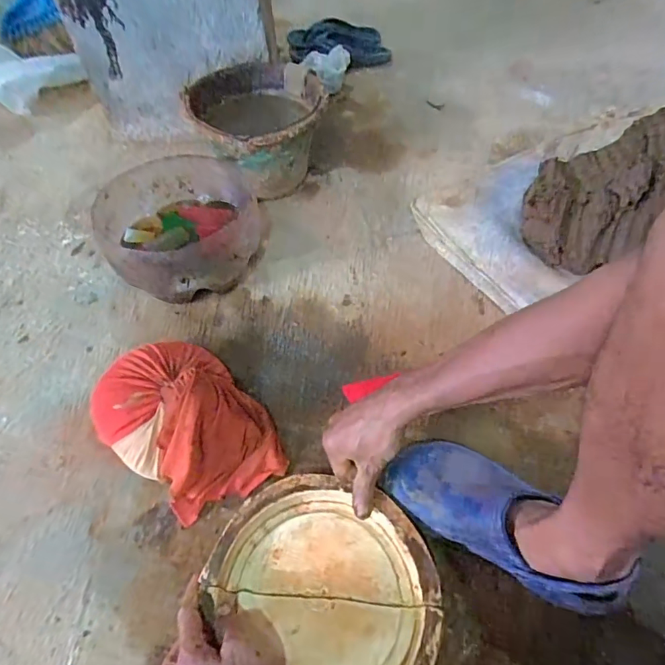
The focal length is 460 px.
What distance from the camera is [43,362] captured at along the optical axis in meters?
0.68

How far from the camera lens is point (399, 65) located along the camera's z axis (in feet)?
4.11

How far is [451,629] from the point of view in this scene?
0.49 metres

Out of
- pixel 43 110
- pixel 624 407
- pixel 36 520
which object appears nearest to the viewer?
pixel 624 407

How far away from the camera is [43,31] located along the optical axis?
1.12m

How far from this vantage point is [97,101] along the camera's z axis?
3.305 ft

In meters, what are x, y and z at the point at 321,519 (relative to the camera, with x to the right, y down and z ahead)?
(-0.013, 0.212, 0.522)

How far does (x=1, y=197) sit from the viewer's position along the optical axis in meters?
0.89

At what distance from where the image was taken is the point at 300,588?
48.1 cm

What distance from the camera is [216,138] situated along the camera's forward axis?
75.1cm

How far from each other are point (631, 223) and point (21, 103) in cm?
126.3

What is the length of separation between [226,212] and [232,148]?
11.4cm

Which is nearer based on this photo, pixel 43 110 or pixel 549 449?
pixel 549 449

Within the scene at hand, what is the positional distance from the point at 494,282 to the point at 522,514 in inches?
15.51

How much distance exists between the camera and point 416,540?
0.49 m

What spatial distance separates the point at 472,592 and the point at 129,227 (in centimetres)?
73.4

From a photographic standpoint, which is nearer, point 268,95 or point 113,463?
point 113,463

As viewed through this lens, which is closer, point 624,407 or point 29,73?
point 624,407

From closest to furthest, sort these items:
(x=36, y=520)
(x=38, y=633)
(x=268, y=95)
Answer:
1. (x=38, y=633)
2. (x=36, y=520)
3. (x=268, y=95)

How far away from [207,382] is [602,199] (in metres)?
0.65

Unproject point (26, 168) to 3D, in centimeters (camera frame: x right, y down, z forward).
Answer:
(-61.8, -33.0, 93.0)

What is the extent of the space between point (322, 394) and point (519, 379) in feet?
1.01

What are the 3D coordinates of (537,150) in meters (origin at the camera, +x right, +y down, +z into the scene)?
(0.418, -0.371, 0.941)
